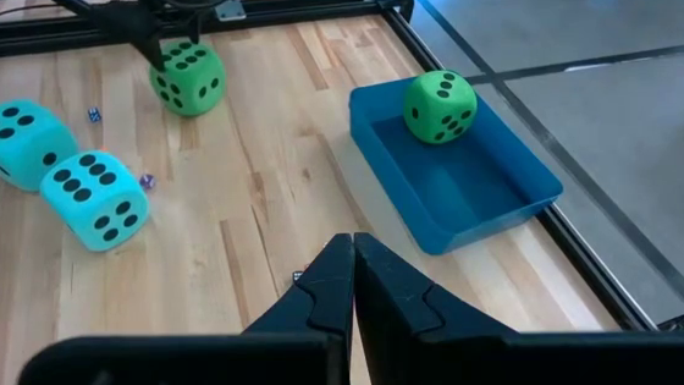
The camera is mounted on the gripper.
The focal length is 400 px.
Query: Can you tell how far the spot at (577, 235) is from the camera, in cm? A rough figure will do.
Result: 52
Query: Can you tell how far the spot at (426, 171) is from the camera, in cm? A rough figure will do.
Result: 57
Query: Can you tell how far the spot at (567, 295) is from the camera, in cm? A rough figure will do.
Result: 48
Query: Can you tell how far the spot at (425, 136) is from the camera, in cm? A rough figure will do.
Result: 59
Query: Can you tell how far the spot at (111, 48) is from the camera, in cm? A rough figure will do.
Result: 67
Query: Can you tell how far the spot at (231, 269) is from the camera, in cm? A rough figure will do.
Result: 45
